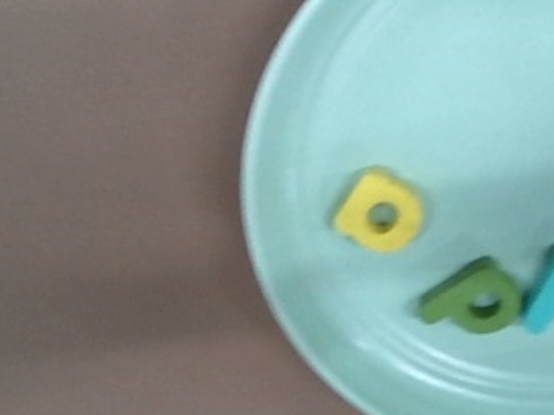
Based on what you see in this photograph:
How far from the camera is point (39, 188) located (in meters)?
0.279

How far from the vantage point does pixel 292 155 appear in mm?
241

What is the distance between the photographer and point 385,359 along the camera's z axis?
0.893 ft

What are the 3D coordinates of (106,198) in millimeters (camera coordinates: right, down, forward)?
(-57, -3, 277)

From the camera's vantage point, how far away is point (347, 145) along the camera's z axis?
246 millimetres

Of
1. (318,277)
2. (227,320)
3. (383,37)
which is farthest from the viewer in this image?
(227,320)

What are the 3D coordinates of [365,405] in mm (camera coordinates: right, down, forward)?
(30, 66, 264)

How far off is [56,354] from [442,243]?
15.2 centimetres

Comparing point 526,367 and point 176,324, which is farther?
point 176,324

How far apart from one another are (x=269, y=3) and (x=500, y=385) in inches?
6.03

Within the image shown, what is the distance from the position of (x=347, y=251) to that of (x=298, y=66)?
68mm

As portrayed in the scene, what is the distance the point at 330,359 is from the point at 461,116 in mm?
90

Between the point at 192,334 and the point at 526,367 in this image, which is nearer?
the point at 526,367

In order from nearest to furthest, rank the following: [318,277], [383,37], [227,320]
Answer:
[383,37] < [318,277] < [227,320]

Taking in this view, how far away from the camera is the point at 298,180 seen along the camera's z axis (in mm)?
246

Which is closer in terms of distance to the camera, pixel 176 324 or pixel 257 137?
pixel 257 137

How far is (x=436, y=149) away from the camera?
245 mm

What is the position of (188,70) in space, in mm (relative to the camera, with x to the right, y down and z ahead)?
(-28, -44, 253)

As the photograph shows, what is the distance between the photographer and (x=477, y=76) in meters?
0.233

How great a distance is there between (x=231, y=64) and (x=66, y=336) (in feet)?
0.411

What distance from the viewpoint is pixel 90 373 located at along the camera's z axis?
1.021ft

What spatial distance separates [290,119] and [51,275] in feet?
0.375

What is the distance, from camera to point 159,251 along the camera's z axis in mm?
283
